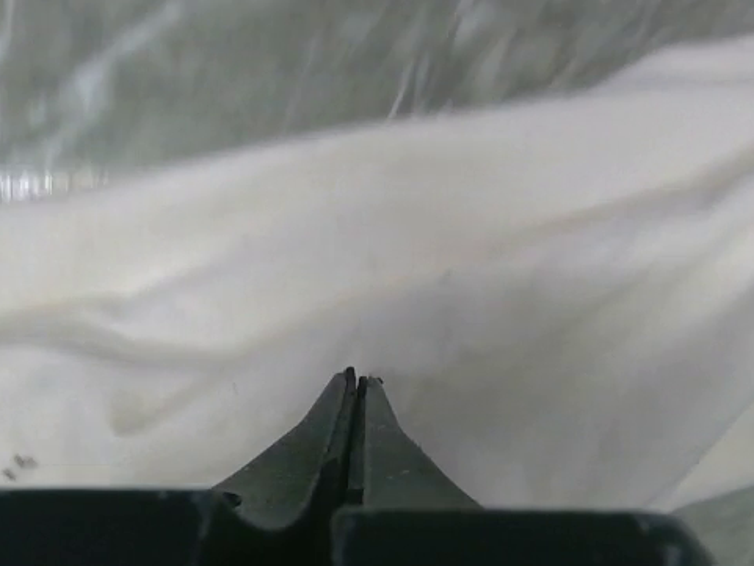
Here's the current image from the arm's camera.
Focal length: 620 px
the white cloth near 610,293 forward offset from the fingertips along the tool axis - 7.4 cm.
TCP lateral offset to the white cloth near 610,293 - Right: 9.1 cm.
